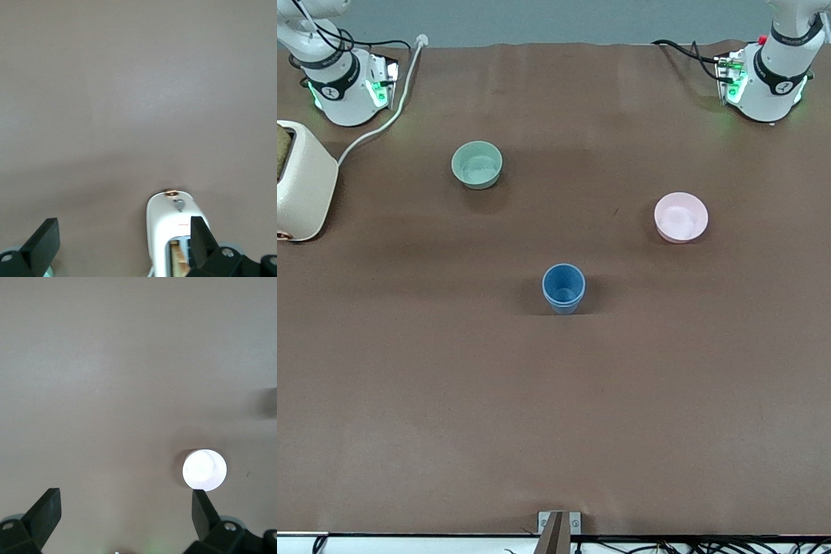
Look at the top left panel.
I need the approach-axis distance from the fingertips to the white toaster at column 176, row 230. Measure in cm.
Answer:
31.8cm.
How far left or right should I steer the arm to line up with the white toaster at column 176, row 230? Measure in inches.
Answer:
Right: 3.8in.
